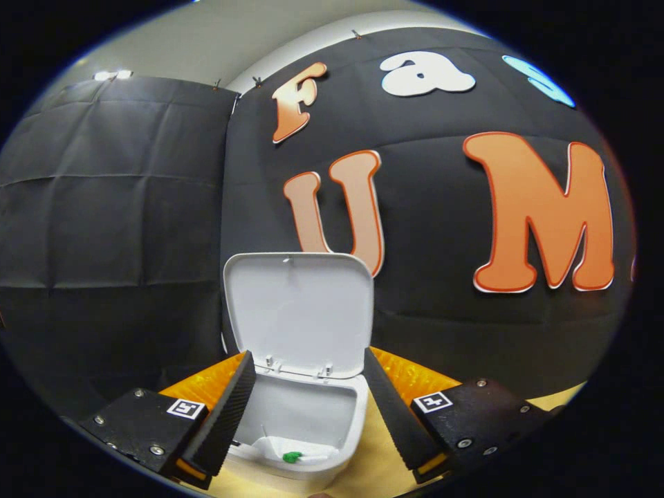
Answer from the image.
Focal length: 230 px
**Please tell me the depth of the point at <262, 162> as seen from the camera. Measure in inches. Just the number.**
25.0

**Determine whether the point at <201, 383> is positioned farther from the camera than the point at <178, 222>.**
no

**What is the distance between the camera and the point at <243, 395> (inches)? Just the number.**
3.7

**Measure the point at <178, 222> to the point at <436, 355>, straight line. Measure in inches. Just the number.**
34.0

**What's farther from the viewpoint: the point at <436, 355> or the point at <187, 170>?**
point at <187, 170>

